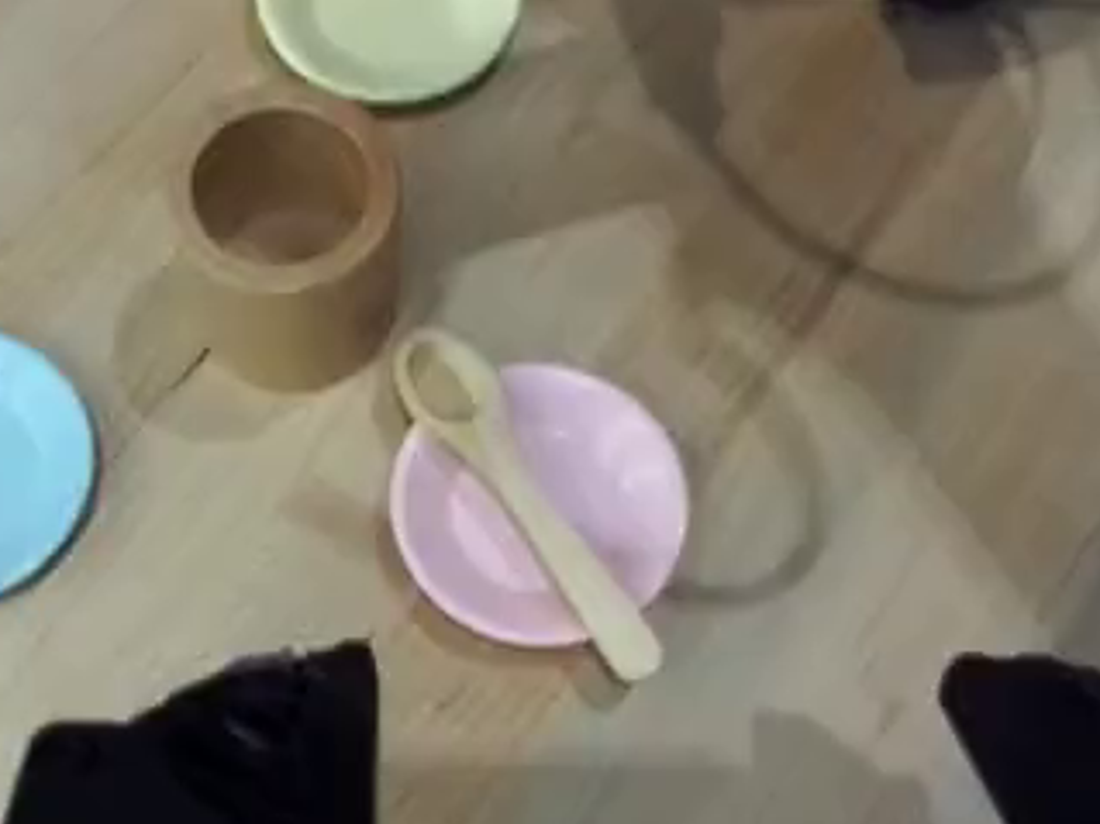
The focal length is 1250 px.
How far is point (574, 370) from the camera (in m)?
0.344
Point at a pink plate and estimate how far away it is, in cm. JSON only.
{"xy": [601, 456], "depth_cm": 34.2}
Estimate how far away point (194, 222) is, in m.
0.304
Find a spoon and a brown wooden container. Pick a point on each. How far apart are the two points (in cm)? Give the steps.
Spoon: at (446, 377), depth ≈ 33.9 cm
Brown wooden container: at (287, 174), depth ≈ 33.6 cm
Offset across the image ≈ 6.9 cm
Depth offset = 33.9 − 33.6 = 0.3 cm
Distance = √(offset across the image² + depth offset²) = √(6.9² + 0.3²) = 6.9 cm
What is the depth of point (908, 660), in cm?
33.4
